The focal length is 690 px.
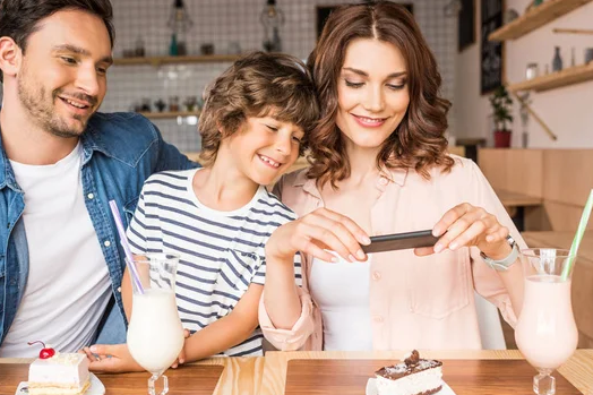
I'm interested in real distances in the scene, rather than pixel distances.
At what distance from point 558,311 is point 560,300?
22mm

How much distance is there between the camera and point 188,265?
1.75 meters

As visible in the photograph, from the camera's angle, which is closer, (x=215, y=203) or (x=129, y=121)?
(x=215, y=203)

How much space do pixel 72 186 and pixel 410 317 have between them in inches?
42.0

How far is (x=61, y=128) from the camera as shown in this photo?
1.99 metres

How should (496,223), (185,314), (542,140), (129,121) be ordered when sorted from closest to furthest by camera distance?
1. (496,223)
2. (185,314)
3. (129,121)
4. (542,140)

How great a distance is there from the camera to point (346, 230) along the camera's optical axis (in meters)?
1.35

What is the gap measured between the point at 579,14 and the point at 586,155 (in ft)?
3.27

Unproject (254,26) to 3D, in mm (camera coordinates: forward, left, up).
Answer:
(8236, 509, 2047)

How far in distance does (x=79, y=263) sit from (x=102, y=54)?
62 cm

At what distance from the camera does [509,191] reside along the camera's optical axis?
17.3 ft

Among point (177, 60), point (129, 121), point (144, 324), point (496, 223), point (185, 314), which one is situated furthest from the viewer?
point (177, 60)

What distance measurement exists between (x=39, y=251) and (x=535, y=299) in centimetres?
139

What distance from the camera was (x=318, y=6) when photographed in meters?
8.17

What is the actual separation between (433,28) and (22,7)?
679 centimetres

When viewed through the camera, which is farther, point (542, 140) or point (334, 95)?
point (542, 140)

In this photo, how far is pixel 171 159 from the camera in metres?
2.33

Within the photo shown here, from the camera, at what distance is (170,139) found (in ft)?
27.9

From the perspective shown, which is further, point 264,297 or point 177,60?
point 177,60

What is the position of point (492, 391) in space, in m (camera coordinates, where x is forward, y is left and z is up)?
(1.29, -0.37, -0.36)

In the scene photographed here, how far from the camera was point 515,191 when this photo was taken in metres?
5.19

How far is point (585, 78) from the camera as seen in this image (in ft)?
13.7

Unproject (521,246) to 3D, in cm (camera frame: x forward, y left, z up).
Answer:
(178, -58, -13)
